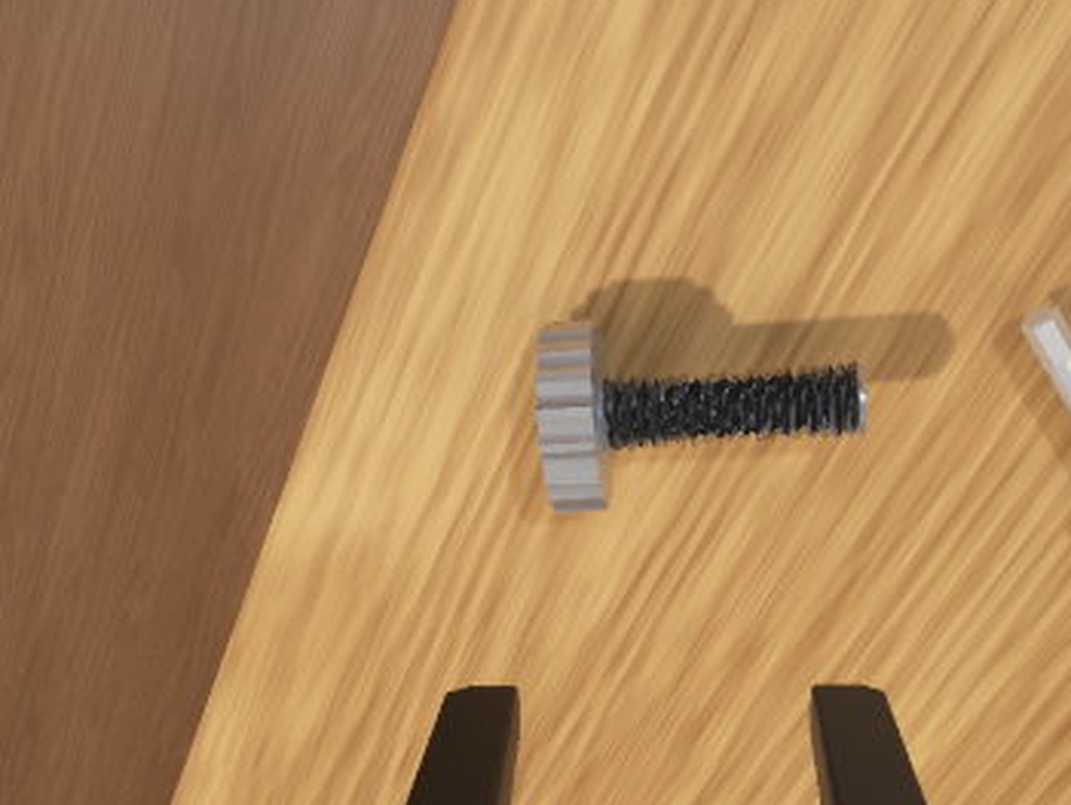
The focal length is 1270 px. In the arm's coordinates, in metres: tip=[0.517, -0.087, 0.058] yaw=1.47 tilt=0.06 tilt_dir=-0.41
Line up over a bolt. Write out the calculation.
Bolt: pixel (665, 411)
Where the gripper would land: (676, 157)
Gap right in the image ≈ -0.002 m
Gap up in the image ≈ -0.043 m
Image right, in the arm's axes = (cos(yaw), sin(yaw)) = (cos(1.47), sin(1.47)) = (0.101, 0.995)
Image up, in the arm's axes = (-sin(yaw), cos(yaw)) = (-0.995, 0.101)
Move = gap right × image right + gap up × image up = -0.002 × (0.101, 0.995) + (-0.043) × (-0.995, 0.101) = (0.043, -0.006) m
New position = tip + move = (0.517, -0.087) + (0.043, -0.006) = (0.560, -0.093) m
Distance to move = √(0.043² + (-0.006)²) = 0.043 m
Already lined up (within 0.02 m)? 0.043 ≥ 0.02, so no
